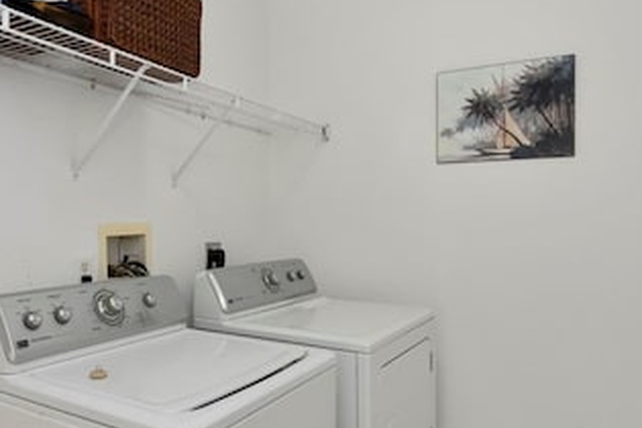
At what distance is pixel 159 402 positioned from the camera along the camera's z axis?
42.6 inches

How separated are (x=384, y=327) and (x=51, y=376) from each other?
1068 millimetres

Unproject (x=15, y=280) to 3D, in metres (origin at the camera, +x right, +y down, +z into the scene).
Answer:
(-0.89, 0.19, 1.45)

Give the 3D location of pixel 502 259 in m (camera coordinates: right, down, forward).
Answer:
(0.70, 0.19, 2.42)

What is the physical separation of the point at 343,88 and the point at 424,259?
88 cm

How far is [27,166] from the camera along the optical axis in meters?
1.51

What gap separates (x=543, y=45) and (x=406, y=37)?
0.53m

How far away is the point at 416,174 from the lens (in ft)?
8.35

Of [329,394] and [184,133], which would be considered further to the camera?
[184,133]

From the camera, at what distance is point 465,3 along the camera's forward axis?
2517mm

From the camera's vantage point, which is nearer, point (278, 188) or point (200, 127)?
point (200, 127)

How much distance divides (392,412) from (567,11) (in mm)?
1666

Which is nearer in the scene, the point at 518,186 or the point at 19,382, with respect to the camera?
the point at 19,382

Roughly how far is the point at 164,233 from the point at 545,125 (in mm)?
1536

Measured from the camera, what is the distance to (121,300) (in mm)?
1558

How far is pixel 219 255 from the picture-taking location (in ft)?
7.54

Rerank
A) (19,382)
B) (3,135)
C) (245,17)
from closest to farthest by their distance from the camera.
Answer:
1. (19,382)
2. (3,135)
3. (245,17)

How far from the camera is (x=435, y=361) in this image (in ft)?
7.64

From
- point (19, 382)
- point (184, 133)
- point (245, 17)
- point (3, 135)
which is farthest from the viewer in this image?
point (245, 17)

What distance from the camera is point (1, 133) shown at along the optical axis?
1.43m

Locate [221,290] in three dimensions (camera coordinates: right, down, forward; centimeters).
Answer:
(-36, 27, 189)

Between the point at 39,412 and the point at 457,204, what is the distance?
1861mm

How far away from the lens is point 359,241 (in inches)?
104
